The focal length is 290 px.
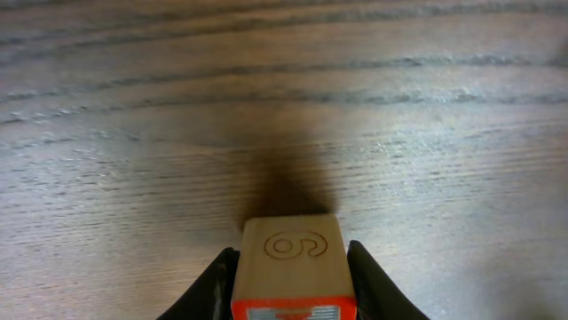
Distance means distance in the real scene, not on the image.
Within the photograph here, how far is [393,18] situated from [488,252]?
0.115 m

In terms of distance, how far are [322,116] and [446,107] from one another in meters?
0.033

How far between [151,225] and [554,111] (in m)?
0.122

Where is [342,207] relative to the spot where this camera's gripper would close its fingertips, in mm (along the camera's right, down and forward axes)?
(20, -18, 0)

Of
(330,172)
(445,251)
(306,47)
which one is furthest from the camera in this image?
(445,251)

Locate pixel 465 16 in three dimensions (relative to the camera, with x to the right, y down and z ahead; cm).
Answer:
(3.8, -3.1, 6.1)

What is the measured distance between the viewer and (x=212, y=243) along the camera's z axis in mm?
100

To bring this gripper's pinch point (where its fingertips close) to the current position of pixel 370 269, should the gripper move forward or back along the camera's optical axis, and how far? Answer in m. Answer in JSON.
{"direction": "back", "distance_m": 0.025}

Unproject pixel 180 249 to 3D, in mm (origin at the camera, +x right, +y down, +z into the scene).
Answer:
(-36, 31, 101)

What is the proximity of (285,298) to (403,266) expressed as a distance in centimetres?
7.7

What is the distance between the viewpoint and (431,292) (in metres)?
0.143

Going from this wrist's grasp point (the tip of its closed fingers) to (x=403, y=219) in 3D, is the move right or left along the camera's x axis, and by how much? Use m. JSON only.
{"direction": "right", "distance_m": 0.043}

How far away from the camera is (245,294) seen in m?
0.068

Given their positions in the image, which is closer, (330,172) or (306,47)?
(306,47)

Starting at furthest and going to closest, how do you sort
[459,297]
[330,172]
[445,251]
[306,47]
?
1. [459,297]
2. [445,251]
3. [330,172]
4. [306,47]

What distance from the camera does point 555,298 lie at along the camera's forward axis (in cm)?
16.4

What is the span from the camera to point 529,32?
0.210 feet

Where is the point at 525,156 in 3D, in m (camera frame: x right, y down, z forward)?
(0.075, -0.001, 0.089)

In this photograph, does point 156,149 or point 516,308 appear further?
point 516,308

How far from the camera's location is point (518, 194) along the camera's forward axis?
100 mm

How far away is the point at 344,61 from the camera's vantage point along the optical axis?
64 millimetres

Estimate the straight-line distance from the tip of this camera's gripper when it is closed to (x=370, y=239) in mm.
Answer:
36

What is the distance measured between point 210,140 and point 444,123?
2.45 inches

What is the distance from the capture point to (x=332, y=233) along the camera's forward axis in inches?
3.35

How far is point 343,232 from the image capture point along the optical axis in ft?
0.340

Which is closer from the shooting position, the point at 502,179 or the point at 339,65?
the point at 339,65

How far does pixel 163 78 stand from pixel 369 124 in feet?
0.168
